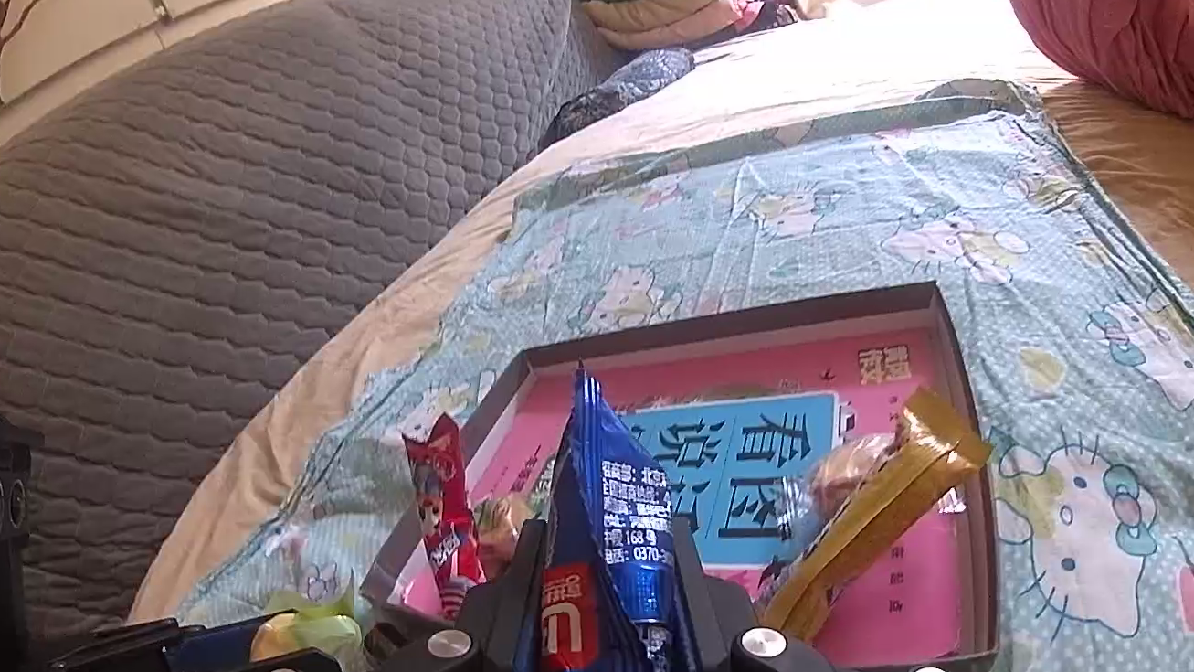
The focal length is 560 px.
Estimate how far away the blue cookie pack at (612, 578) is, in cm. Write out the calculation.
True size ≈ 2.1 cm
Endpoints: (545, 573), (675, 584)
Apparent size = √((675 − 545)² + (584 − 573)²) = 130 px
Distance from the camera = focal length × true size ÷ apparent size = 560 × 2.1 ÷ 130 = 9.0 cm
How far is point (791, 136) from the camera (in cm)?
60.7
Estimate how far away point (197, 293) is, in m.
0.59
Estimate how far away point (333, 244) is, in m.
0.78
